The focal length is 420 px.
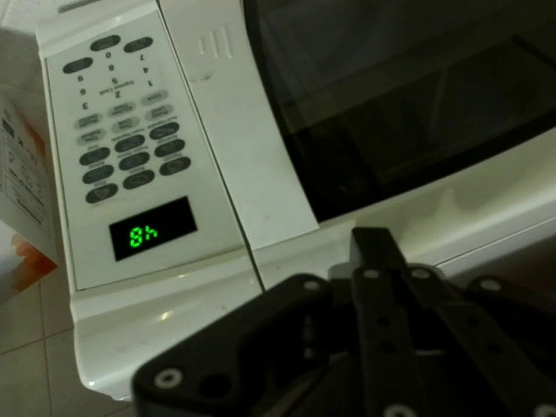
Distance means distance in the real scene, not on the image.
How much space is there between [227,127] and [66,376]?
0.420m

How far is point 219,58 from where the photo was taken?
24.1cm

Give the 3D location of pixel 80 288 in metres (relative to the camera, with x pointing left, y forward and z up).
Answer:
(0.081, 0.176, -0.033)

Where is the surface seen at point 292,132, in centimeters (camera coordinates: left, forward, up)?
(-0.7, 21.3, 3.8)

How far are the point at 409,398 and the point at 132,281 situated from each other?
0.133 meters

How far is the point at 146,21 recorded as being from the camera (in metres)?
0.264

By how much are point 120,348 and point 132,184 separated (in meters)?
0.075

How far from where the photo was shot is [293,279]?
122 mm

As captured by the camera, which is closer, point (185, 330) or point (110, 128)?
point (185, 330)

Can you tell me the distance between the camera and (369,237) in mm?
153

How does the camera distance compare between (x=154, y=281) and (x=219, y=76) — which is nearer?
(x=154, y=281)

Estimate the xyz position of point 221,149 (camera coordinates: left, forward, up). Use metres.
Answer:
(0.027, 0.208, 0.029)

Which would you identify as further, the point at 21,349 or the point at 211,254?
the point at 21,349

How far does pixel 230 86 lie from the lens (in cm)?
22.9

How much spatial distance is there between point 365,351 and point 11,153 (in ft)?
1.038

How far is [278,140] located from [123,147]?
77 millimetres

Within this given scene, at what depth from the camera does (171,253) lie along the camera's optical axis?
0.593ft

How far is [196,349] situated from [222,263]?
0.084 metres

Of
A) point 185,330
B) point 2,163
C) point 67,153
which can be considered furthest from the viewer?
point 2,163

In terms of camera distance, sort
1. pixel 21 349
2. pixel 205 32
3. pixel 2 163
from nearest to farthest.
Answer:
pixel 205 32 < pixel 2 163 < pixel 21 349

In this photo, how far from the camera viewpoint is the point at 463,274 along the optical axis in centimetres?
20.3

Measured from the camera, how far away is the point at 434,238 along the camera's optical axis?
17.5 cm

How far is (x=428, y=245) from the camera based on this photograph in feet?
0.572
